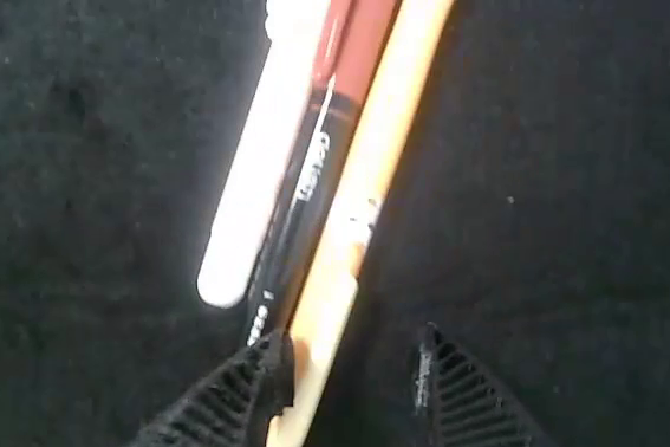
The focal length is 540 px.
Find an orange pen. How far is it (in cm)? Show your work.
Location: (373, 176)
Edge pixels: (319, 240), (364, 255)
Apparent size = sqrt((364 - 319)^2 + (255 - 240)^2) = 47 px
Physical size: about 1.2 cm
Distance from the camera = focal length * physical size / apparent size = 540 * 1.2 / 47 = 13.8 cm
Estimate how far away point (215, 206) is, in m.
0.138
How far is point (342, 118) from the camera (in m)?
0.127
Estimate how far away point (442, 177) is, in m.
0.134
